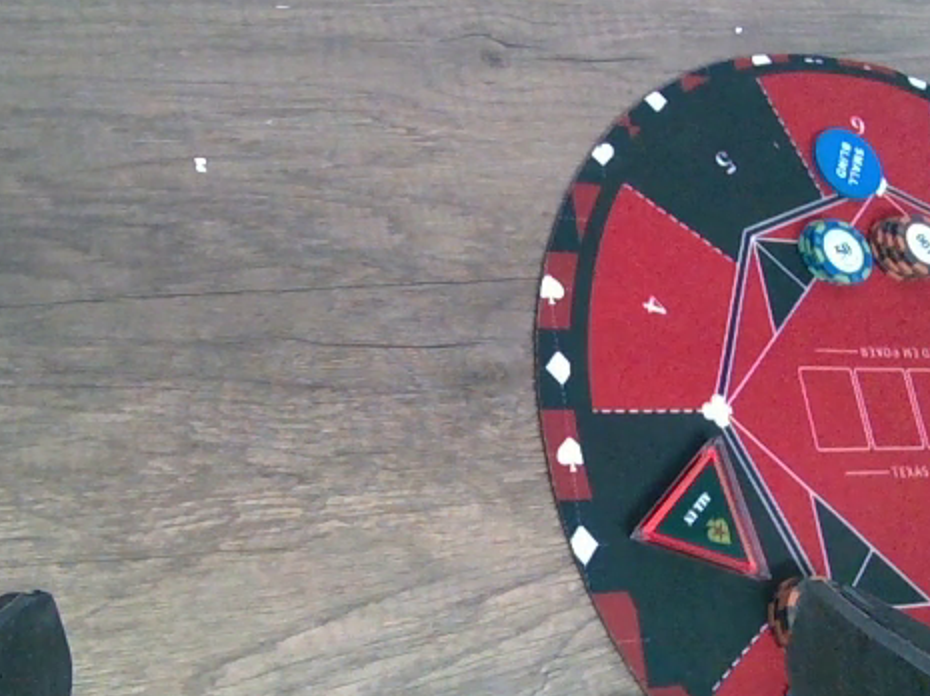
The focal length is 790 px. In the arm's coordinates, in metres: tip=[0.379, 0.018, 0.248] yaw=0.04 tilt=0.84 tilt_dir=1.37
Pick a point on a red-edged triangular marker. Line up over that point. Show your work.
Red-edged triangular marker: at (699, 521)
Spot straight below the gripper: (275, 651)
Offset right in the image ≈ 0.194 m
Offset up in the image ≈ 0.056 m
Image right, in the arm's axes = (cos(yaw), sin(yaw)) = (cos(0.04), sin(0.04)) = (0.999, 0.040)
Image up, in the arm's axes = (-sin(yaw), cos(yaw)) = (-0.040, 0.999)
Move = offset right × image right + offset up × image up = 0.194 × (0.999, 0.040) + 0.056 × (-0.040, 0.999) = (0.192, 0.064) m
Target = tip + move = (0.379, 0.018) + (0.192, 0.064) = (0.571, 0.082) m
Length of the move = √(0.192² + 0.064²) = 0.202 m
Lined up before moving (within 0.02 m)? 0.202 ≥ 0.02, so no
